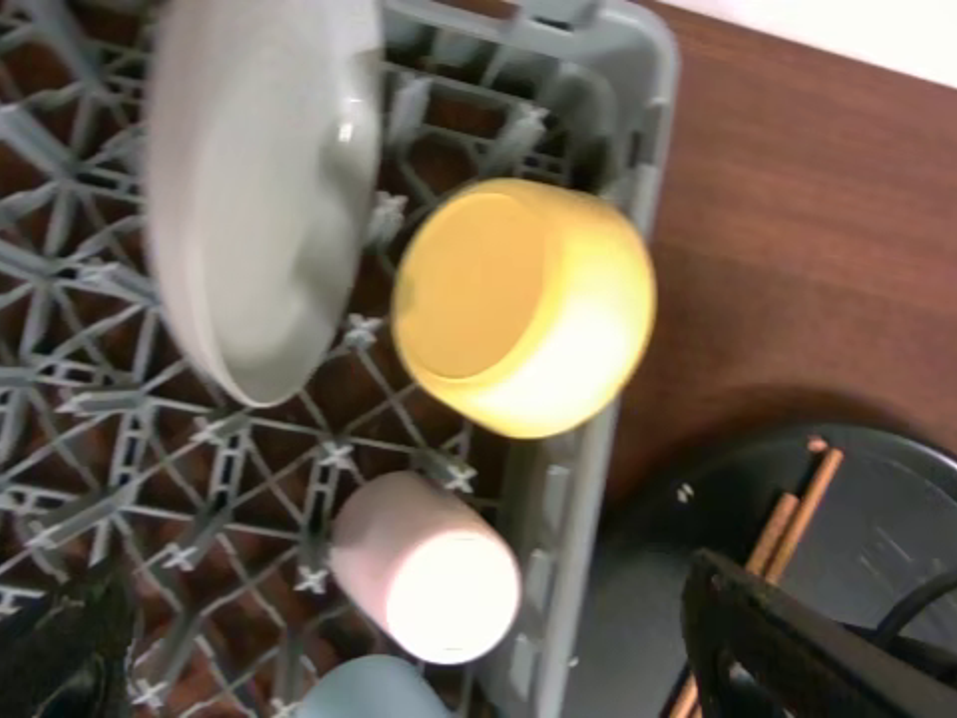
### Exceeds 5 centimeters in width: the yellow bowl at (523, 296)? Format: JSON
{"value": true}

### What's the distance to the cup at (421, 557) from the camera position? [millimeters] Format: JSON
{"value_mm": 255}

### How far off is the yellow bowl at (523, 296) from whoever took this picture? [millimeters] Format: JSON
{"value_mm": 253}

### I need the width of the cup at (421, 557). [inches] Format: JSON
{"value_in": 2.3}

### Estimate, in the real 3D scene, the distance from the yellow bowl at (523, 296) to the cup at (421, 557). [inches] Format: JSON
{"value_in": 4.3}

